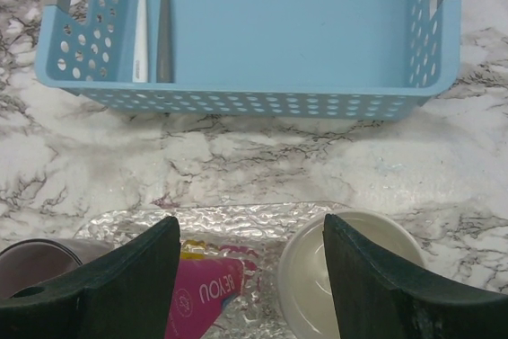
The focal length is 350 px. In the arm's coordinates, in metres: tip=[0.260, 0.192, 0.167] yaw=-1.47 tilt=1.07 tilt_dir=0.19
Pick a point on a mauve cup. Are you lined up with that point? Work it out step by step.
Mauve cup: pixel (30, 262)
Spot straight below the gripper: (289, 235)
Gap right in the picture ≈ -0.184 m
Gap up in the picture ≈ -0.018 m
Picture right, in the arm's axes = (cos(yaw), sin(yaw)) = (cos(-1.47), sin(-1.47)) = (0.101, -0.995)
Picture up, in the arm's axes = (-sin(yaw), cos(yaw)) = (0.995, 0.101)
Move = gap right × picture right + gap up × picture up = -0.184 × (0.101, -0.995) + (-0.018) × (0.995, 0.101) = (-0.036, 0.181) m
Target = tip + move = (0.260, 0.192) + (-0.036, 0.181) = (0.224, 0.373) m
Length of the move = √((-0.036)² + 0.181²) = 0.185 m
Lined up (within 0.02 m)? 0.185 ≥ 0.02, so no
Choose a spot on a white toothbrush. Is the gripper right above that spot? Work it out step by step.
White toothbrush: pixel (141, 32)
Spot straight below the gripper: (289, 235)
Gap right in the picture ≈ -0.135 m
Gap up in the picture ≈ 0.195 m
Picture right, in the arm's axes = (cos(yaw), sin(yaw)) = (cos(-1.47), sin(-1.47)) = (0.101, -0.995)
Picture up, in the arm's axes = (-sin(yaw), cos(yaw)) = (0.995, 0.101)
Move = gap right × picture right + gap up × picture up = -0.135 × (0.101, -0.995) + 0.195 × (0.995, 0.101) = (0.180, 0.154) m
Target = tip + move = (0.260, 0.192) + (0.180, 0.154) = (0.440, 0.346) m
Length of the move = √(0.180² + 0.154²) = 0.237 m
Lined up (within 0.02 m)? 0.237 ≥ 0.02, so no
